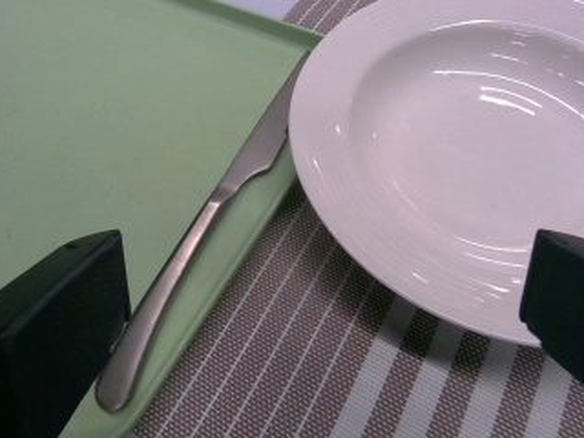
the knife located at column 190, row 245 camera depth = 8.0 in.
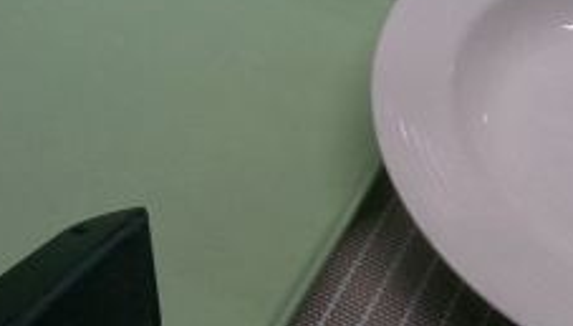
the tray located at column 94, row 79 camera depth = 10.4 in.
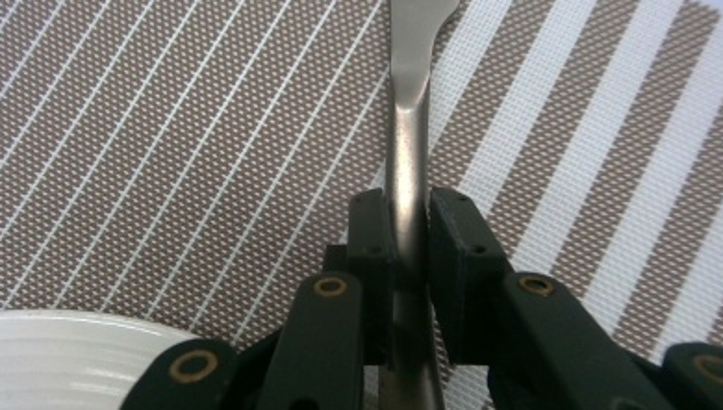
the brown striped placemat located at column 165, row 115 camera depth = 4.8 in.
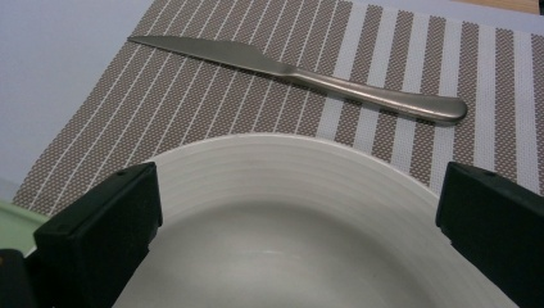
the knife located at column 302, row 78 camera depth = 7.1 in.
